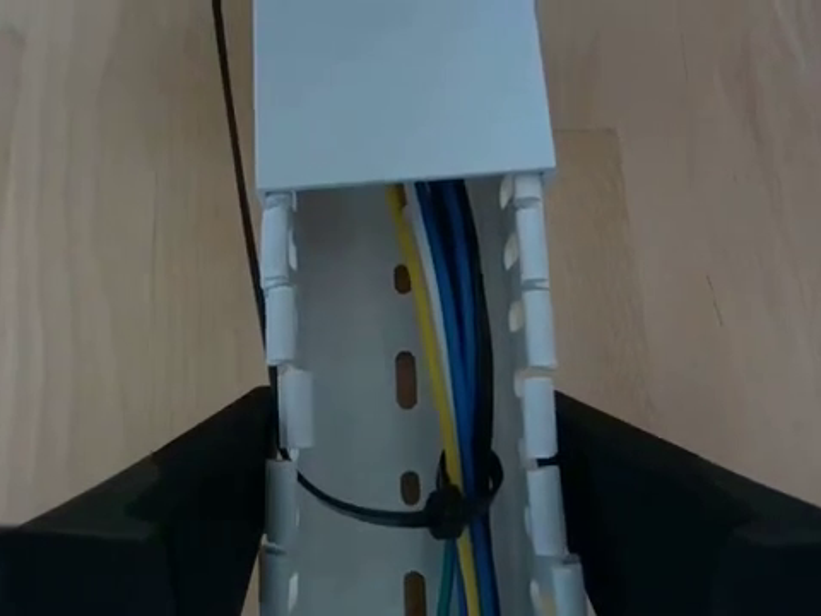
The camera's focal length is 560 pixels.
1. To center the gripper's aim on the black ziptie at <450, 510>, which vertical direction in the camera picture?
Down
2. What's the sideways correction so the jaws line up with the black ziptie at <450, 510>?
Right: 0.7 centimetres
